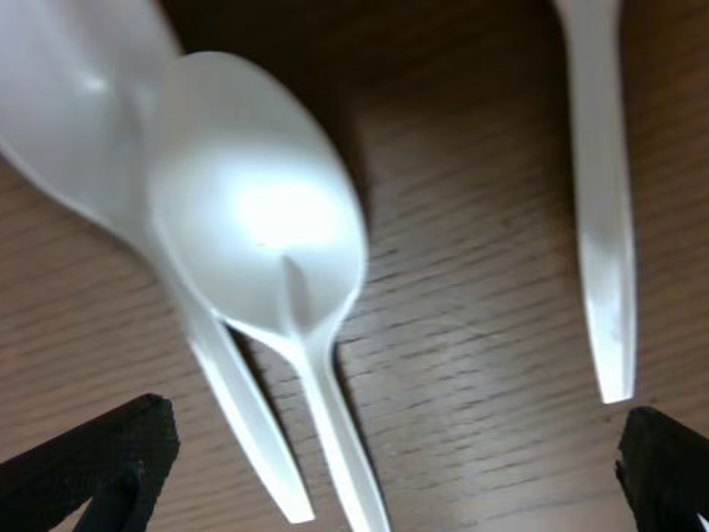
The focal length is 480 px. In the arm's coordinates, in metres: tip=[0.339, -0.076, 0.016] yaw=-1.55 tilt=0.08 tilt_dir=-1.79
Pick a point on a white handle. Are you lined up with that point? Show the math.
White handle: at (603, 95)
Spot straight below the gripper: (385, 353)
Gap right in the picture ≈ 0.043 m
Gap up in the picture ≈ 0.062 m
Picture right, in the arm's axes = (cos(yaw), sin(yaw)) = (cos(-1.55), sin(-1.55)) = (0.021, -1.000)
Picture up, in the arm's axes = (-sin(yaw), cos(yaw)) = (1.000, 0.021)
Move = gap right × picture right + gap up × picture up = 0.043 × (0.021, -1.000) + 0.062 × (1.000, 0.021) = (0.063, -0.042) m
Goal = tip + move = (0.339, -0.076) + (0.063, -0.042) = (0.402, -0.118) m
Distance to move = √(0.063² + (-0.042)²) = 0.076 m
Lined up (within 0.02 m)? 0.076 ≥ 0.02, so no
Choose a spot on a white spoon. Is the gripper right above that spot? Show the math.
White spoon: at (253, 197)
Spot straight below the gripper: (385, 353)
Gap right in the picture ≈ -0.025 m
Gap up in the picture ≈ 0.045 m
Picture right, in the arm's axes = (cos(yaw), sin(yaw)) = (cos(-1.55), sin(-1.55)) = (0.021, -1.000)
Picture up, in the arm's axes = (-sin(yaw), cos(yaw)) = (1.000, 0.021)
Move = gap right × picture right + gap up × picture up = -0.025 × (0.021, -1.000) + 0.045 × (1.000, 0.021) = (0.044, 0.026) m
Goal = tip + move = (0.339, -0.076) + (0.044, 0.026) = (0.383, -0.050) m
Distance to move = √(0.044² + 0.026²) = 0.051 m
Lined up (within 0.02 m)? 0.051 ≥ 0.02, so no
